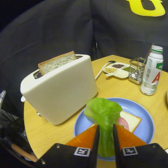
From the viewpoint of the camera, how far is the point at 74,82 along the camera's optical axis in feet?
0.778

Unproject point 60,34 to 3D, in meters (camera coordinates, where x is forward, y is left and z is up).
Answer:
(0.749, 0.289, 0.589)

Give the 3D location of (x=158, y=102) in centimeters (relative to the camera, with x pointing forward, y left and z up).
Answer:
(21.7, -25.9, -7.4)

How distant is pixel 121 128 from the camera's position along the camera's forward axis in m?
0.106

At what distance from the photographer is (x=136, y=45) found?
0.531 metres

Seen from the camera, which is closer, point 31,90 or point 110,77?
point 31,90

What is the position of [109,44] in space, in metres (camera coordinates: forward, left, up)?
(0.771, -0.232, 0.465)

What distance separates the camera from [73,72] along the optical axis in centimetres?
22.2

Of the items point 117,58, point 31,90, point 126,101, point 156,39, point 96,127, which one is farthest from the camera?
point 117,58

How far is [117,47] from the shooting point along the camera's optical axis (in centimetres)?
70.7

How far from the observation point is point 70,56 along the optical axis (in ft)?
0.836

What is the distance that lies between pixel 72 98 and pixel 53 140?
17.5 centimetres

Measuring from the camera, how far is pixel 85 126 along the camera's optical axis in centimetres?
22.2

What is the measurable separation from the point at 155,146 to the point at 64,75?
0.223 metres

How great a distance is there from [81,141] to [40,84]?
0.155m

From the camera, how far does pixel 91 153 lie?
0.058 metres

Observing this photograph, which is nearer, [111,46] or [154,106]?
[154,106]

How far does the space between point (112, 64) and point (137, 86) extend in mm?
259

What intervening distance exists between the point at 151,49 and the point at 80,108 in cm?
32.0

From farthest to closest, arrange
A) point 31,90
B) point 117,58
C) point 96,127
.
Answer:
point 117,58
point 31,90
point 96,127

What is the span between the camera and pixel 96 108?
159mm

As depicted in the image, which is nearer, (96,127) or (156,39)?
(96,127)

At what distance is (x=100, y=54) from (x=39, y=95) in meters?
0.950
